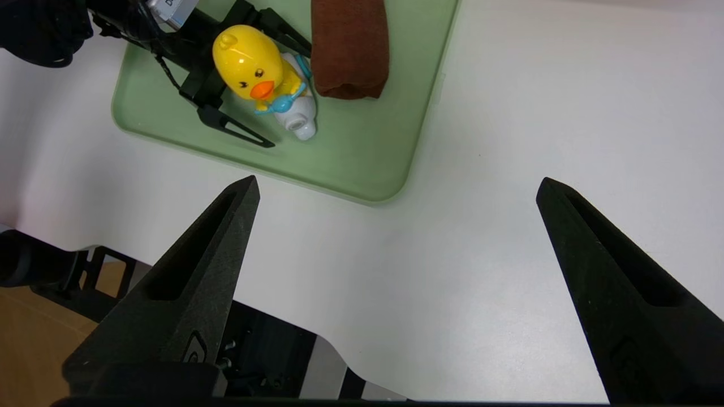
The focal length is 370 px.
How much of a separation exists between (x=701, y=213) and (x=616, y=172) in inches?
2.73

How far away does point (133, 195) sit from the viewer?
447 millimetres

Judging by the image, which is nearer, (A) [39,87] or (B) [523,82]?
(B) [523,82]

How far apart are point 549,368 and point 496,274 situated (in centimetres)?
9.0

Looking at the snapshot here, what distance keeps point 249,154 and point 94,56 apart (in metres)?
0.28

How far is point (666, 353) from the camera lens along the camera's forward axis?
6.2 centimetres

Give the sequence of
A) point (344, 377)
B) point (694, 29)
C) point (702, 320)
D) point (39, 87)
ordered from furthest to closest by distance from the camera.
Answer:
point (39, 87)
point (344, 377)
point (694, 29)
point (702, 320)

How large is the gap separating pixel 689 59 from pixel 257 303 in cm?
45.9

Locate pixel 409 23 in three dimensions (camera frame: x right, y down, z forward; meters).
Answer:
(0.045, -0.184, 0.369)

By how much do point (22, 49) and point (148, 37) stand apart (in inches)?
3.98

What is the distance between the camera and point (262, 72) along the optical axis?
0.967ft

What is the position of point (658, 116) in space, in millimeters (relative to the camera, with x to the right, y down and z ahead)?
(250, -76, 309)

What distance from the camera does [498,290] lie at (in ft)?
1.09

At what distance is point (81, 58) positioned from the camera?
0.49m

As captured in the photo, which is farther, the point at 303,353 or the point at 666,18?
the point at 303,353

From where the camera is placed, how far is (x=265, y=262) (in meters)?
0.39

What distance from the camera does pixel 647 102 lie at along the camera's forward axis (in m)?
0.31

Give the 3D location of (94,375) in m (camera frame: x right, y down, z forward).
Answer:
(-0.046, 0.029, 0.061)

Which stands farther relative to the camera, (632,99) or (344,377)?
(344,377)

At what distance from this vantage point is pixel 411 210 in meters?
0.36

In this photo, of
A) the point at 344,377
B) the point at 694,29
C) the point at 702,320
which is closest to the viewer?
the point at 702,320

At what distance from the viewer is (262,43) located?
292mm

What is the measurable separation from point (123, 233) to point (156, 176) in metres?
0.08
